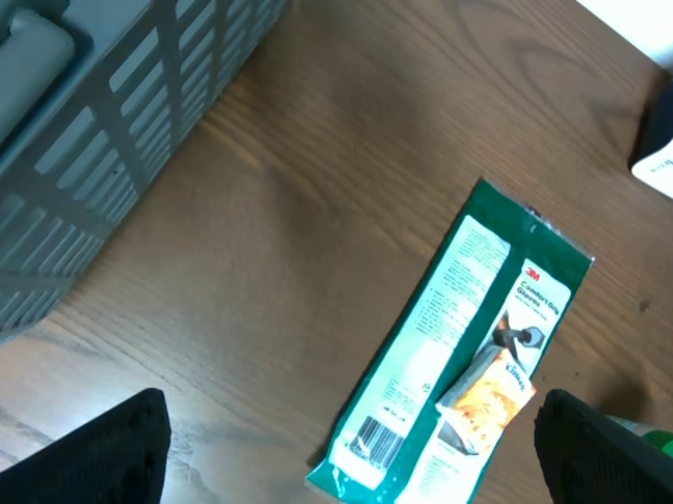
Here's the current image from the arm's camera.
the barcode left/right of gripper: right
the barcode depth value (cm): 36.0
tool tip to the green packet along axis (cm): 29.5
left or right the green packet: right
